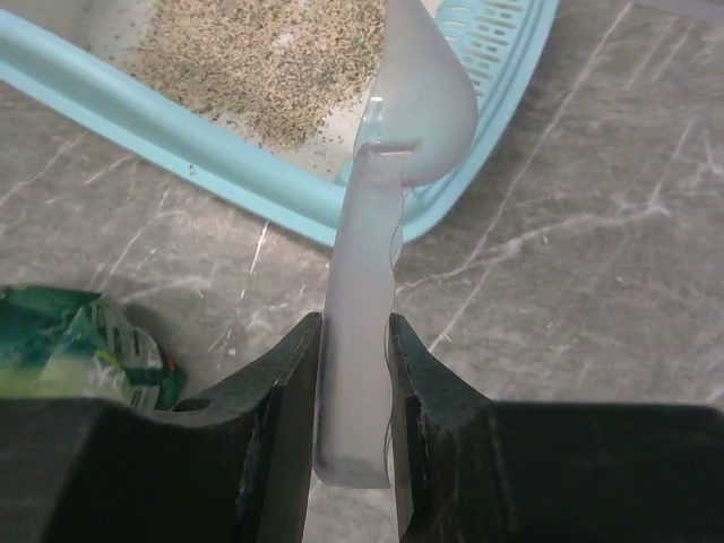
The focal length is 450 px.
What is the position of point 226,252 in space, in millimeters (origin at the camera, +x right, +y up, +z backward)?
(-140, 16, -433)

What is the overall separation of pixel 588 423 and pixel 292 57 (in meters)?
0.478

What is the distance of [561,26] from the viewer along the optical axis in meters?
0.441

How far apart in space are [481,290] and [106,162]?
39.5cm

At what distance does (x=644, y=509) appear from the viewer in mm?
29

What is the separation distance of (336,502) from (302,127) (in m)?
0.356

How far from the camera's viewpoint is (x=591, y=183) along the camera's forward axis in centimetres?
42.2

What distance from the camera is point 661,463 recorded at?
3.1 cm

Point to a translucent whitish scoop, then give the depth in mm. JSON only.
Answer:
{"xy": [379, 226], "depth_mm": 165}

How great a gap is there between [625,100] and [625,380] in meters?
0.269

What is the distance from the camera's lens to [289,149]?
0.436 metres

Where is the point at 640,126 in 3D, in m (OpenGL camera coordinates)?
(0.262, 0.139, -0.426)

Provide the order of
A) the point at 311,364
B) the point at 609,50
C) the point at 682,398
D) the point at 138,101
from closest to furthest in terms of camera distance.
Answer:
the point at 311,364, the point at 138,101, the point at 682,398, the point at 609,50

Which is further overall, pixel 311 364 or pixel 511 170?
pixel 511 170

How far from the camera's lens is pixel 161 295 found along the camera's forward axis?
43.2 cm

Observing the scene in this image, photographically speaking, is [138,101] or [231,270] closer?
[138,101]

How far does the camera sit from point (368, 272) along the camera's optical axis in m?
0.155

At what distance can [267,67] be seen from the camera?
0.444 meters
